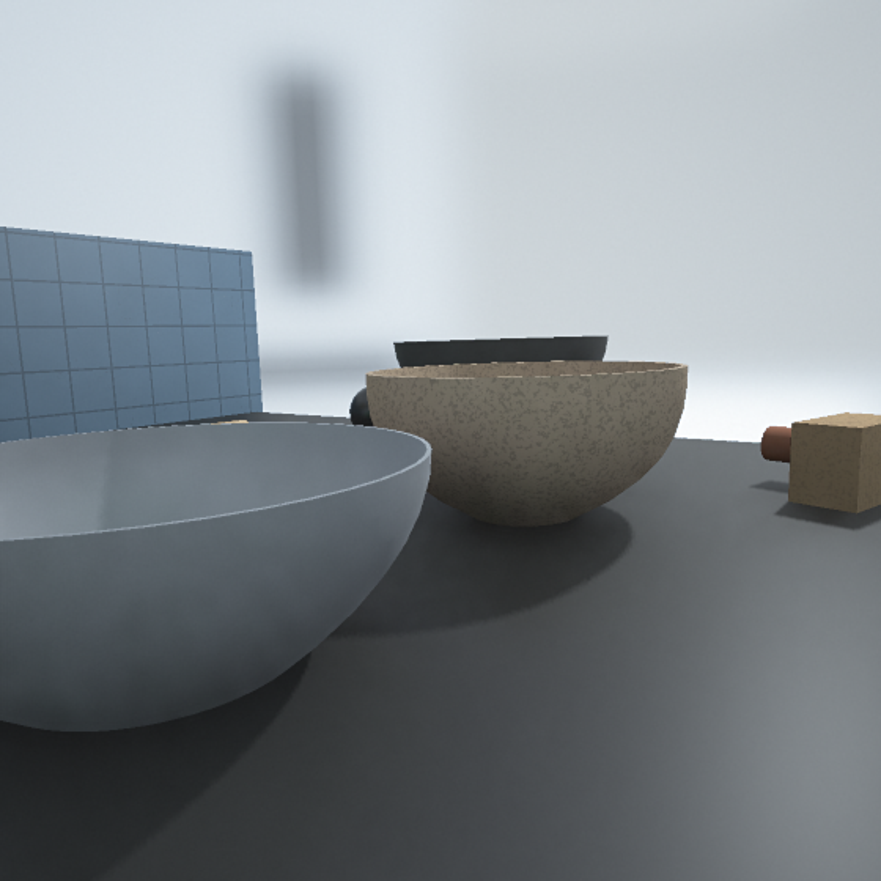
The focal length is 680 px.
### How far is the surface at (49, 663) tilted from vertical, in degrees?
roughly 33 degrees

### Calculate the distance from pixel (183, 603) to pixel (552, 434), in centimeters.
roughly 19.6 cm

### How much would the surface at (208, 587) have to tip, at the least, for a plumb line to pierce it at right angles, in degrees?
roughly 73 degrees

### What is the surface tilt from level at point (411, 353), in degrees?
roughly 79 degrees

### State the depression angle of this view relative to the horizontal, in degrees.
roughly 8 degrees

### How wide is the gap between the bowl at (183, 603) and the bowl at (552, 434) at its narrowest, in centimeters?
roughly 4.1 cm

